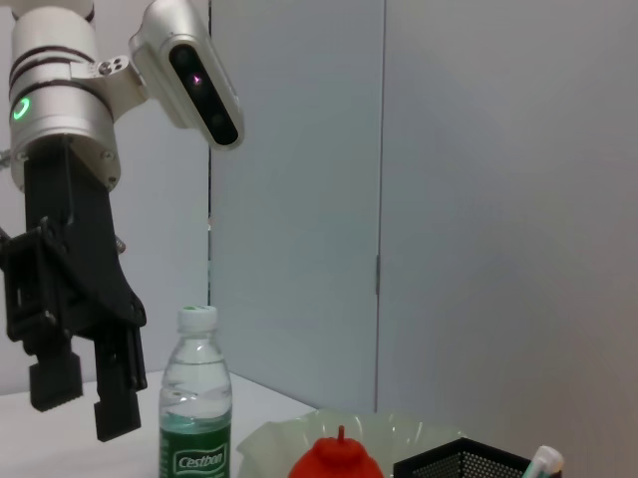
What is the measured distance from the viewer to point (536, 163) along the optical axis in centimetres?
54.8

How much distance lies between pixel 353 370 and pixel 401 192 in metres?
0.231

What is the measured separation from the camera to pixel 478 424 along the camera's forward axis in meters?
0.602

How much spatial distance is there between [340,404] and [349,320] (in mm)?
111

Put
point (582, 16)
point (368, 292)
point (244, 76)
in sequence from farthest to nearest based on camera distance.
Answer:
point (244, 76) > point (368, 292) > point (582, 16)

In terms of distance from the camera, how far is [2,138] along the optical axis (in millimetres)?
827

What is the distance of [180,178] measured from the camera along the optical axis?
3.193 ft

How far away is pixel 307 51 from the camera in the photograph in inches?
31.46

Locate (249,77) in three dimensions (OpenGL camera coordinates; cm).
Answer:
(-11.4, 24.5, -90.5)

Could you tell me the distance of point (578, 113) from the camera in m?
0.519

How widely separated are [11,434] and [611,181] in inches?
27.06

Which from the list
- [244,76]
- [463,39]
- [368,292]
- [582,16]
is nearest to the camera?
[582,16]

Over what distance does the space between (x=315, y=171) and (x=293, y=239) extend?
10.3 cm

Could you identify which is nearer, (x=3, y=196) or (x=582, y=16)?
(x=582, y=16)

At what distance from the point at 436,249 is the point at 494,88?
6.76 inches

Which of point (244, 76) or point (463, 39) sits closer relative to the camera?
point (463, 39)

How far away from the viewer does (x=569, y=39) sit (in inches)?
20.65

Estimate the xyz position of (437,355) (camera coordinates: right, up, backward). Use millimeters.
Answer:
(118, -122, -641)

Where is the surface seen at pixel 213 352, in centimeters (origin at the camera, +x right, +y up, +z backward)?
(-9.3, -9.3, -50.4)

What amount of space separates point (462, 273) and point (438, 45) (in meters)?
0.239

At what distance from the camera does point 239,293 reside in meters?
0.940

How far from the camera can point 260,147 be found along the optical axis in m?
0.888
